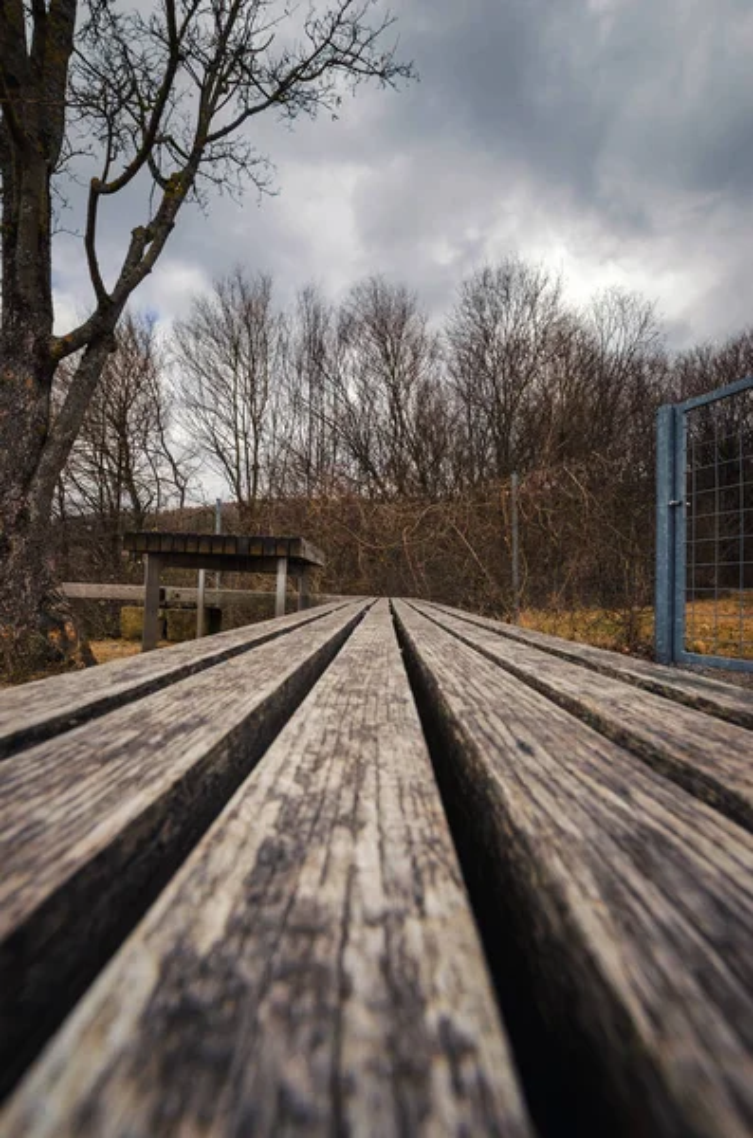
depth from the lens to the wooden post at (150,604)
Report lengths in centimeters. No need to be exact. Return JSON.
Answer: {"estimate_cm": 471}
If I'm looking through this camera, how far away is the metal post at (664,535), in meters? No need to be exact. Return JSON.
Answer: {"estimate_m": 3.45}
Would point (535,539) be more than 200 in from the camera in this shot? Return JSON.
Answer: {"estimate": true}
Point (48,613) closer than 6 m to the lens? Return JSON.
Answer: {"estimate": true}
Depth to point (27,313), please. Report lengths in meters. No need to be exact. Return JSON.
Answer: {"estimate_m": 3.68}
